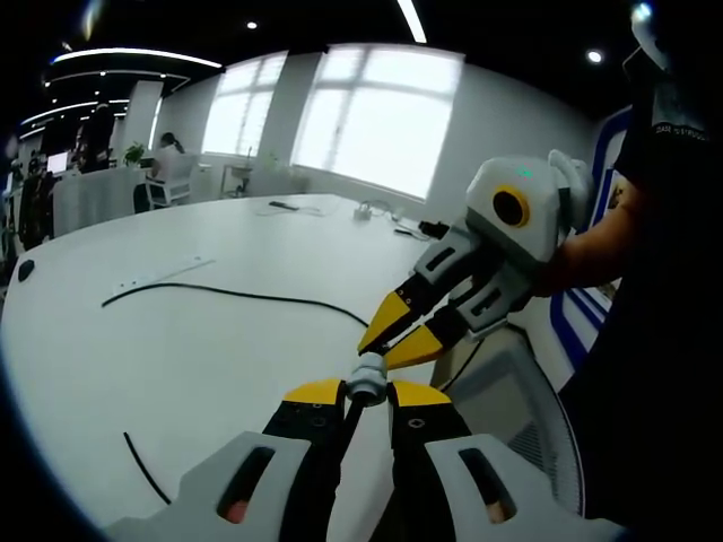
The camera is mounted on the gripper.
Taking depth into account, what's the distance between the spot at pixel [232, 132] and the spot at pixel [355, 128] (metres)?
approx. 2.273 m
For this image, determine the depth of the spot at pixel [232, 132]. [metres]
approx. 3.006 m
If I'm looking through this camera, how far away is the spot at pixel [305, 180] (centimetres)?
approx. 276.5 cm
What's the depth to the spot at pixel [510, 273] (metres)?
approx. 0.150 m
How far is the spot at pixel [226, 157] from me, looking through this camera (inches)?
approx. 123.3 in
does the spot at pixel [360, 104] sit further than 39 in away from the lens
yep
